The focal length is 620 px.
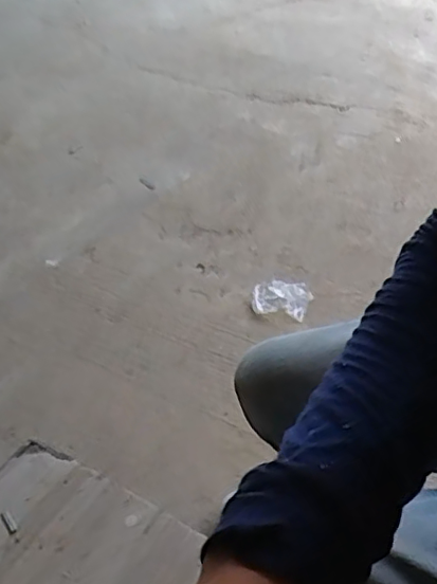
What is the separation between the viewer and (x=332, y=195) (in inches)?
59.61

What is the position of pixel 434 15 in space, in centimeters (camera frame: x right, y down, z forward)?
(83.2, -106.8, 231.3)

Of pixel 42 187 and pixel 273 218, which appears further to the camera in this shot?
pixel 42 187

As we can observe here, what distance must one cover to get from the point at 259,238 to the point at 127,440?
57.8cm

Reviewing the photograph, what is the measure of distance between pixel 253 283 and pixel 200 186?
349 mm

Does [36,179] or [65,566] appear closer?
[65,566]

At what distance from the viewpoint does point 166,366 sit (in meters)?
1.167

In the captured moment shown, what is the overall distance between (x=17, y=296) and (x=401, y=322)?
1.140 metres

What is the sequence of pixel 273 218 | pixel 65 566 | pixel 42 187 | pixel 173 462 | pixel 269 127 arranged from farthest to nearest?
pixel 269 127
pixel 42 187
pixel 273 218
pixel 173 462
pixel 65 566

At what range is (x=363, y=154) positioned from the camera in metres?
1.612

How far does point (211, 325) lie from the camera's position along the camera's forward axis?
4.027 feet

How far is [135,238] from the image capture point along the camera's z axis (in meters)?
1.398

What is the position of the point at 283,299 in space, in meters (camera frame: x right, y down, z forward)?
(0.132, 0.015, 1.239)

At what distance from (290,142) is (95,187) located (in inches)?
21.10

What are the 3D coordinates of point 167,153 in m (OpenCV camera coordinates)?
(-0.131, -0.364, 1.650)

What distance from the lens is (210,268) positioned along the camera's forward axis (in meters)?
1.368

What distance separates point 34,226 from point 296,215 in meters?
0.627

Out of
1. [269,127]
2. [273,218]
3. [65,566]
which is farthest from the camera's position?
[269,127]

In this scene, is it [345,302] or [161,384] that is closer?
[161,384]

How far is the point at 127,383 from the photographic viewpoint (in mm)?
1147

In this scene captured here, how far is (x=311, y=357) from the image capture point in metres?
0.525

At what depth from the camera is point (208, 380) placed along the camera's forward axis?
1.142 m

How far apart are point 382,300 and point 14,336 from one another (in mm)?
1034
